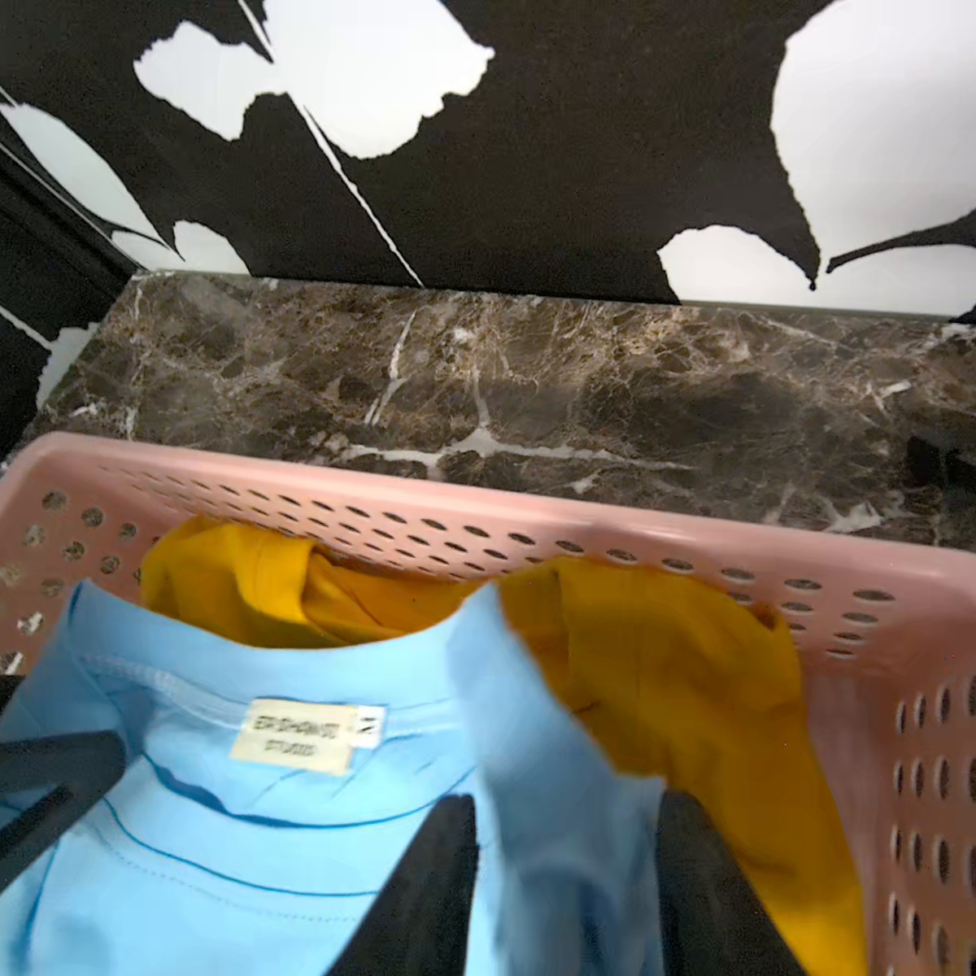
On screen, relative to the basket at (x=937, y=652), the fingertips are lower.
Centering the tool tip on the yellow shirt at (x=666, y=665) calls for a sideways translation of 2.8 cm right.
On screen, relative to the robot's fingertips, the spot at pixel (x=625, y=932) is lower.
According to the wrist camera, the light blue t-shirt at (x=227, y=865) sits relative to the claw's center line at 6.9 cm down.
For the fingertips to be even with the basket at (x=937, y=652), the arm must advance 3.8 cm.
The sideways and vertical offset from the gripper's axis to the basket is 8.8 cm right and 0.1 cm up.
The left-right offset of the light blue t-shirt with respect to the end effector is 9.5 cm left.
